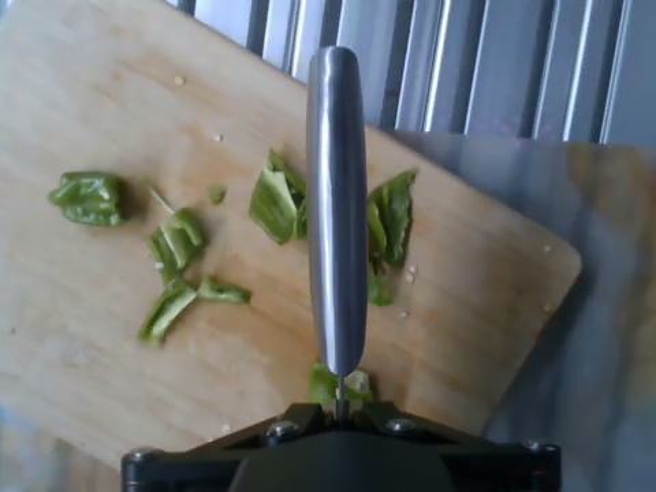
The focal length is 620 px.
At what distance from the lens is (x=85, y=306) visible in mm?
343

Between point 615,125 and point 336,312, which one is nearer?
point 336,312

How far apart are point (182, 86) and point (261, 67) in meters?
0.043

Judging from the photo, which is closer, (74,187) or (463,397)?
(74,187)

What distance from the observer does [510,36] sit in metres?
0.345

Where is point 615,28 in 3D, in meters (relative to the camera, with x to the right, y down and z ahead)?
(0.163, -0.123, 0.343)

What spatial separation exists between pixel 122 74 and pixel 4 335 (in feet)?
0.509

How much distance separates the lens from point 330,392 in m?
0.335

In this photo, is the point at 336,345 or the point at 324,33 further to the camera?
the point at 324,33

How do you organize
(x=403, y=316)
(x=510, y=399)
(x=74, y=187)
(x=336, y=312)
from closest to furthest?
(x=336, y=312), (x=74, y=187), (x=403, y=316), (x=510, y=399)

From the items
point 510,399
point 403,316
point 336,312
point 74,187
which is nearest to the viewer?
point 336,312

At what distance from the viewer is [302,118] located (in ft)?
1.086

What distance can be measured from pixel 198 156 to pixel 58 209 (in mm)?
80

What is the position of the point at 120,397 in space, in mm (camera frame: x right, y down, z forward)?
(-114, 83, 348)

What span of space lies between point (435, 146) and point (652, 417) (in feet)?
0.682

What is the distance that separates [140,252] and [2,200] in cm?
7.7

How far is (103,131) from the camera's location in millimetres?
334

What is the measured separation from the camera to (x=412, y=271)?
33.8 centimetres

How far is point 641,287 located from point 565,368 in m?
0.065

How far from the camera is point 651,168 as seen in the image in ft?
1.145

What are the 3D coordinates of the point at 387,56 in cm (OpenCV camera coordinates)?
(3.4, -10.7, 34.6)

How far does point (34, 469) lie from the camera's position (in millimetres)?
371

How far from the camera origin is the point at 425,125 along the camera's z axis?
350 millimetres
